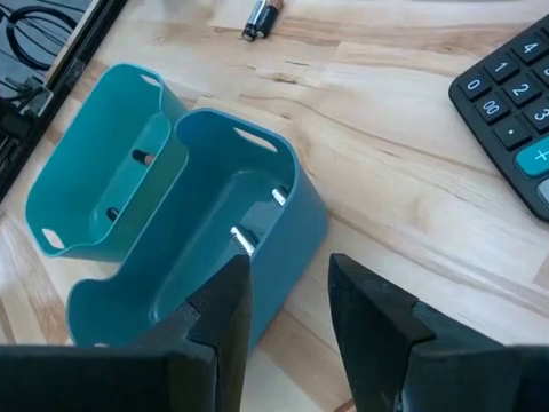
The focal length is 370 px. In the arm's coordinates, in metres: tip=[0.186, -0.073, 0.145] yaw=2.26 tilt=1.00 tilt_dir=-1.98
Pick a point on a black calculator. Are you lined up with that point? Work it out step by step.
Black calculator: pixel (533, 96)
Spot straight below the gripper: (416, 341)
Offset right in the image ≈ 0.095 m
Offset up in the image ≈ 0.123 m
Image right, in the arm's axes = (cos(yaw), sin(yaw)) = (cos(2.26), sin(2.26)) = (-0.636, 0.772)
Image up, in the arm's axes = (-sin(yaw), cos(yaw)) = (-0.772, -0.636)
Move = offset right · image right + offset up · image up = 0.095 · (-0.636, 0.772) + 0.123 · (-0.772, -0.636) = (-0.155, -0.005) m
Goal = tip + move = (0.186, -0.073) + (-0.155, -0.005) = (0.031, -0.078) m
Length of the move = √((-0.155)² + (-0.005)²) = 0.155 m
Lined up (within 0.02 m)? 0.155 ≥ 0.02, so no
